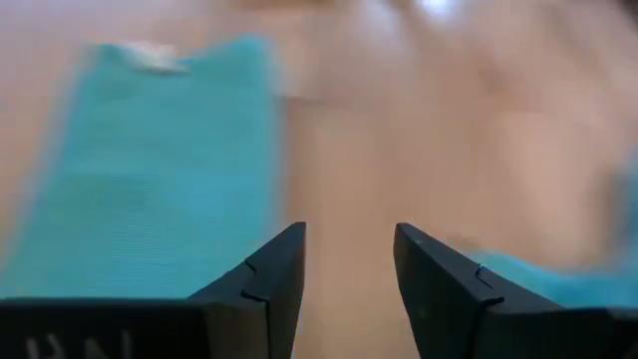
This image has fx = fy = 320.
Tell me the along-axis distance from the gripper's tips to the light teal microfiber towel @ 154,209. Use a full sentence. The axial distance from the jaws to the light teal microfiber towel @ 154,209 is 77 millimeters.
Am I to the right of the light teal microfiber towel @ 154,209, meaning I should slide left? yes
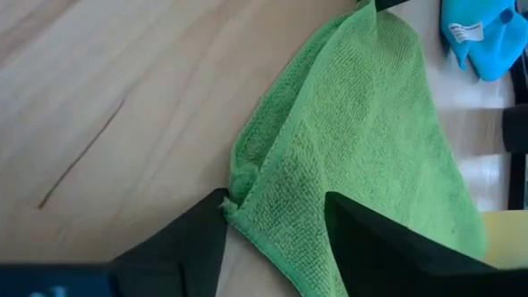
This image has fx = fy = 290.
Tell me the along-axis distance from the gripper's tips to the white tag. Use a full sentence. The axial distance from the jaws to the white tag is 191 millimeters.
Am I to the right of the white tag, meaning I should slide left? no
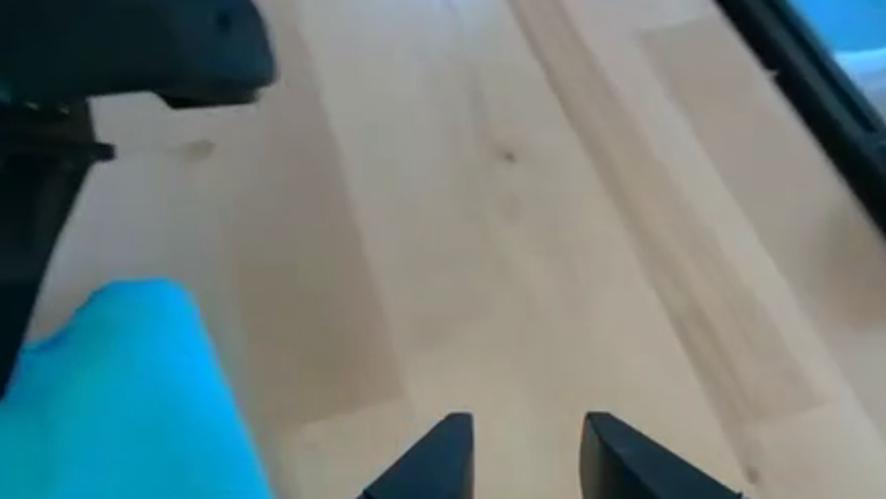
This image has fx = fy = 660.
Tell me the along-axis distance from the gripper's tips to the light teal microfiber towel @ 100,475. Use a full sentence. The axial distance from the jaws to the light teal microfiber towel is 59 millimeters.
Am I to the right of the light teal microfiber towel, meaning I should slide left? yes
